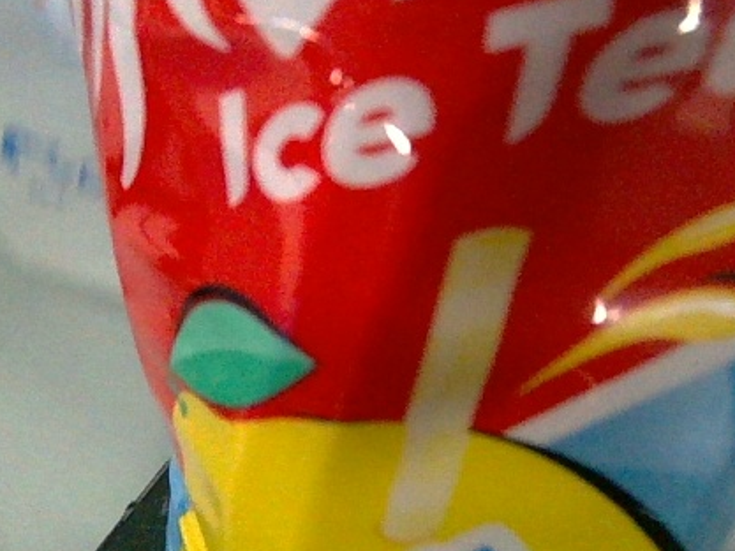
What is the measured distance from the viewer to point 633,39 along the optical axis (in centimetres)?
5.2

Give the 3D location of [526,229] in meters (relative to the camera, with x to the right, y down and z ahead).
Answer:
(0.012, -0.004, 0.055)

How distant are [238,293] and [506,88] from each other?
26 mm

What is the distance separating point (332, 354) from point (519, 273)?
16 millimetres

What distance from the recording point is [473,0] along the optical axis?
5.0 cm

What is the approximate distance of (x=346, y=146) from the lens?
53mm

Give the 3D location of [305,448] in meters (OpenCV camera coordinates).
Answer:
(-0.005, 0.014, 0.057)

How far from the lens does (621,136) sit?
5.5 centimetres

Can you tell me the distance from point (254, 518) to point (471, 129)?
36 mm

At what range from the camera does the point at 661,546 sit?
6.2 centimetres

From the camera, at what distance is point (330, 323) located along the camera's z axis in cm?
5.5

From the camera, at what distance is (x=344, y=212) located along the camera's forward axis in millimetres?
54

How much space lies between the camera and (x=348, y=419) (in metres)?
0.06

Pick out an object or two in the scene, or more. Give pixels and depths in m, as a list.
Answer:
- ice tea bottle (445, 191): 0.053 m
